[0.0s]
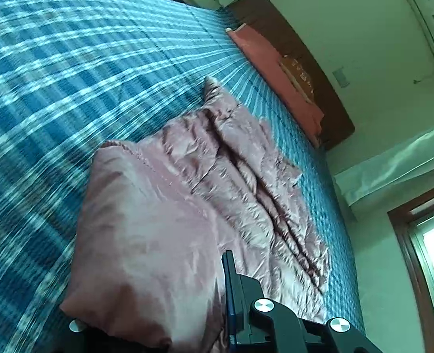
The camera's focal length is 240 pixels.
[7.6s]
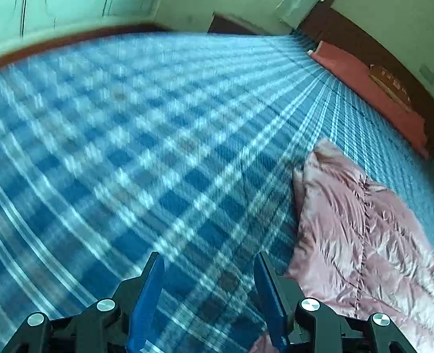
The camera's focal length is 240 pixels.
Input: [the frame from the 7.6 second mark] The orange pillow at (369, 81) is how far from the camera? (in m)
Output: 1.2
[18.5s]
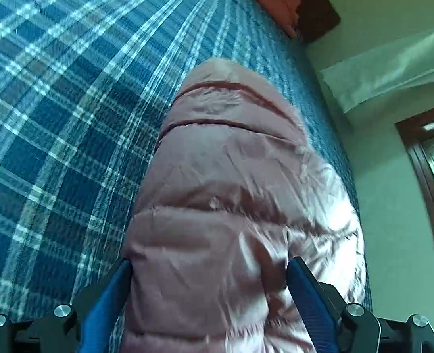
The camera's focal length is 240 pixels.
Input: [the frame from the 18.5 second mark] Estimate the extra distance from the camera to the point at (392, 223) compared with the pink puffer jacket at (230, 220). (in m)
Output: 0.6
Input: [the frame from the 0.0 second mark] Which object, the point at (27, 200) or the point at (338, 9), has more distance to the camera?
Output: point at (338, 9)
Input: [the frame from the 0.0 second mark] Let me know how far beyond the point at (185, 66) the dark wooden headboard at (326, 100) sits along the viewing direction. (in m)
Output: 1.5
